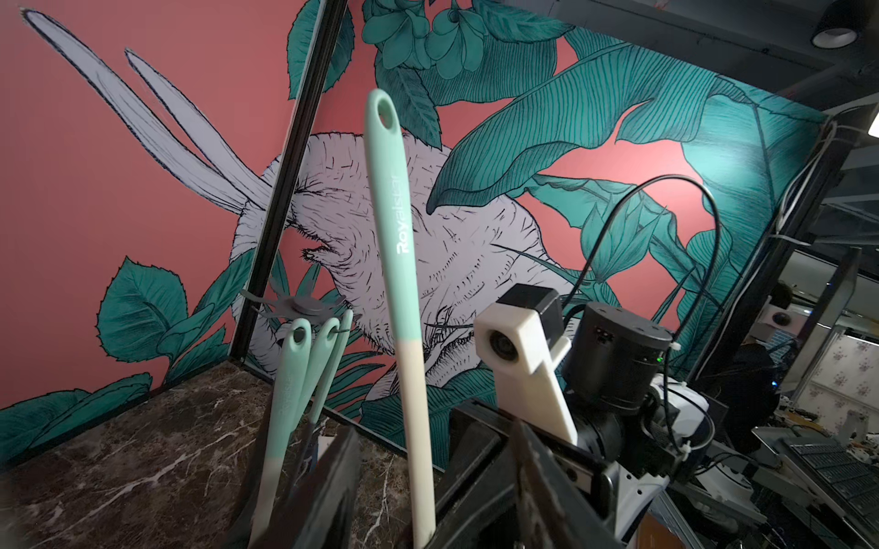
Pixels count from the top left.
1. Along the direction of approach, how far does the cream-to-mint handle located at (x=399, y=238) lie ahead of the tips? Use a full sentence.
Projected onto the approach axis, the distance from the fingertips to the cream-to-mint handle located at (x=399, y=238) comes to 1.6 centimeters.
